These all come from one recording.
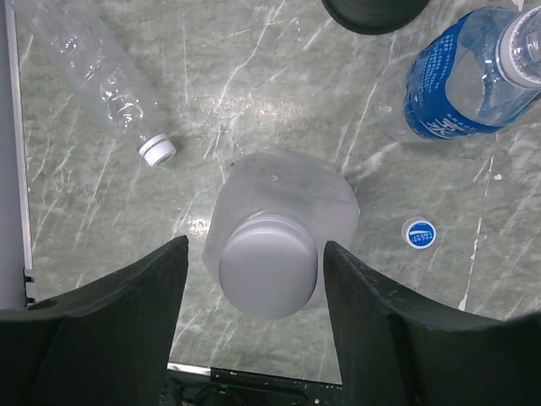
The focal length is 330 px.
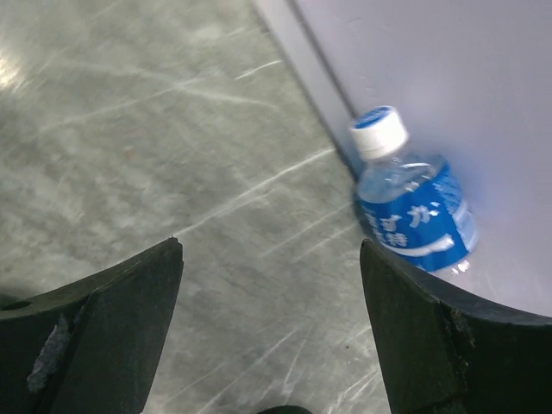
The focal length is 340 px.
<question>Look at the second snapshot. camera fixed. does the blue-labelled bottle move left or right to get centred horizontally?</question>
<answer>left</answer>
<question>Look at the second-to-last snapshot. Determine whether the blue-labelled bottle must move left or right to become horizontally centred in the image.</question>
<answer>left</answer>
